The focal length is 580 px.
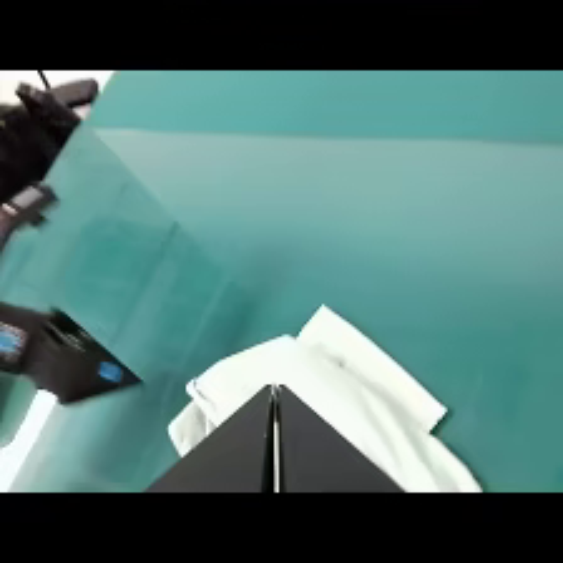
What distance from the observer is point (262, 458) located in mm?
119

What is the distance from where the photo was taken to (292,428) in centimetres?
13.4

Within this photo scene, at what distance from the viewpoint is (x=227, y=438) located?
128 millimetres

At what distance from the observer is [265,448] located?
0.404 ft

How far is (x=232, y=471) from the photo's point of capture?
113 millimetres

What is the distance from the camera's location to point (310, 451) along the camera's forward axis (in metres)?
0.121

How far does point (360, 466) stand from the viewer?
0.373 ft
